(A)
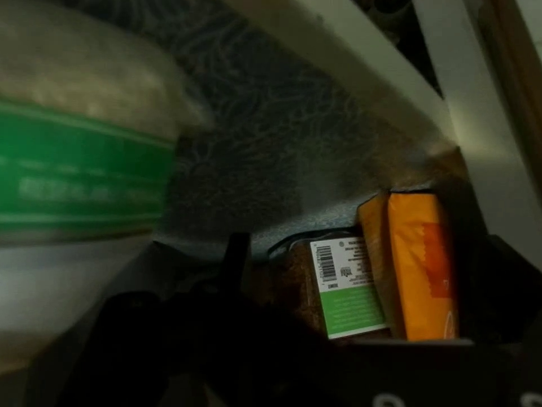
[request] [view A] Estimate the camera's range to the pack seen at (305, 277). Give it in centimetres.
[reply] 29.6 centimetres
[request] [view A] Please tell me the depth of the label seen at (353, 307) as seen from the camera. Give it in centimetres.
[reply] 29.4 centimetres
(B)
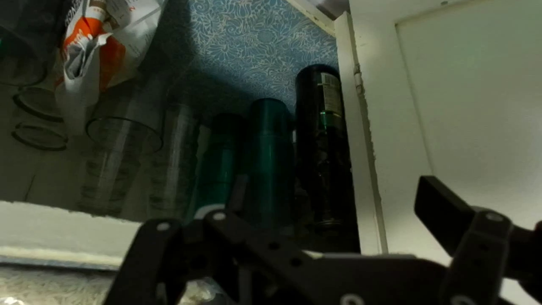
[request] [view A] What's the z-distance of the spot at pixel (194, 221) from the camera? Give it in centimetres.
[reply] 23.0 centimetres
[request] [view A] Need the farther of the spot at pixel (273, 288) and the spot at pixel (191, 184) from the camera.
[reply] The spot at pixel (273, 288)
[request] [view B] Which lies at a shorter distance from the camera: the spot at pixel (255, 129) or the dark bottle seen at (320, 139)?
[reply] The dark bottle seen at (320, 139)
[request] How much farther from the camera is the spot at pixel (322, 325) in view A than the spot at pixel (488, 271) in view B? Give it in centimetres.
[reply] 20.6 centimetres
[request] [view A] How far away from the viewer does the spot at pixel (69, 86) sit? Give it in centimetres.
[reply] 7.6 centimetres
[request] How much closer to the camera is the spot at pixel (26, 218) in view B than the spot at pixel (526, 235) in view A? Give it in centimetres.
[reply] 3.1 centimetres
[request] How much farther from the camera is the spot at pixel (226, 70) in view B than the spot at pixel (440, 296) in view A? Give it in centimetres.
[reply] 22.2 centimetres
